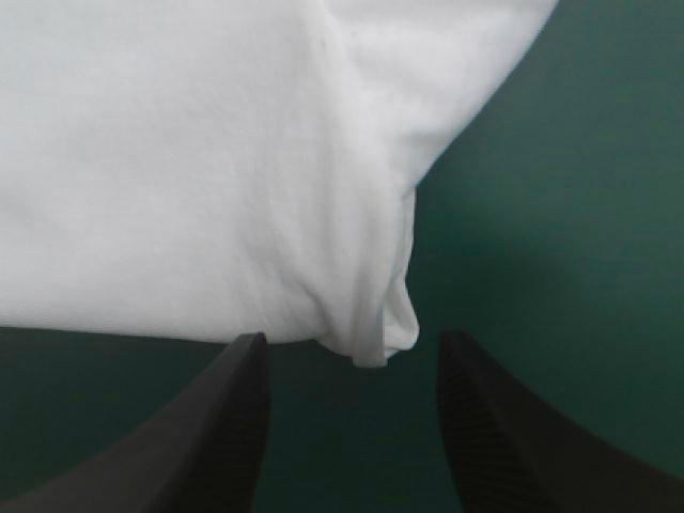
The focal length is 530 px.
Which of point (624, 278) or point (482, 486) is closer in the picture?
point (482, 486)

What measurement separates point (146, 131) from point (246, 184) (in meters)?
0.036

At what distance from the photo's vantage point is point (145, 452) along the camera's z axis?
74 millimetres

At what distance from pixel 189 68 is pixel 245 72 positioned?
1.8cm

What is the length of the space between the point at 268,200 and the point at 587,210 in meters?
0.095

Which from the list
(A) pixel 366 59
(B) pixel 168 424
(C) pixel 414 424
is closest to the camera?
(B) pixel 168 424

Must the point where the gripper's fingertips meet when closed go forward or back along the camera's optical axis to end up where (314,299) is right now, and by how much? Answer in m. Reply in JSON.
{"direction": "forward", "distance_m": 0.041}

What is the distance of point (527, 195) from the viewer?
159 mm

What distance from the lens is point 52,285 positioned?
181 mm

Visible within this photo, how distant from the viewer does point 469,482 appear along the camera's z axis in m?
0.098

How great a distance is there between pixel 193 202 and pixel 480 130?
0.092 metres

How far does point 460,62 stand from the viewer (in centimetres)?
14.1

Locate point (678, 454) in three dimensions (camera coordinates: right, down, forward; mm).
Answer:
(107, 71, 169)

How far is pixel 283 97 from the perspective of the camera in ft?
0.511

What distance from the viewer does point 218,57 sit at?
0.160 meters

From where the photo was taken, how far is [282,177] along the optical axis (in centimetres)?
15.8

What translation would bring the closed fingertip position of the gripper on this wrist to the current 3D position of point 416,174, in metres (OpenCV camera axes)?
(0.020, -0.049, 0.029)

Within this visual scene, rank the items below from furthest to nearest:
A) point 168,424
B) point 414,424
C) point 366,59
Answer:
point 414,424 > point 366,59 > point 168,424

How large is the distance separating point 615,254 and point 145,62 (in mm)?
153

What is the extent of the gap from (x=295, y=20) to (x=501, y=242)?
0.294 feet

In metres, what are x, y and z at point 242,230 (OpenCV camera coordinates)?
(-0.031, 0.000, 0.167)

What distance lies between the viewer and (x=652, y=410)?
6.59 inches

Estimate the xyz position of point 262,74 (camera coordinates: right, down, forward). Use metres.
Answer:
(-0.023, -0.047, 0.158)

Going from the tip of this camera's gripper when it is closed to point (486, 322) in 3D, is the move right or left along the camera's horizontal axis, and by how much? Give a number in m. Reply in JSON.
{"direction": "right", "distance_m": 0.045}

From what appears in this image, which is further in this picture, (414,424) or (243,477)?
(414,424)

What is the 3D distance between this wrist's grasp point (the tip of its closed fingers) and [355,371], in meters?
0.057

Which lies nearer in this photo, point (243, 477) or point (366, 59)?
point (243, 477)
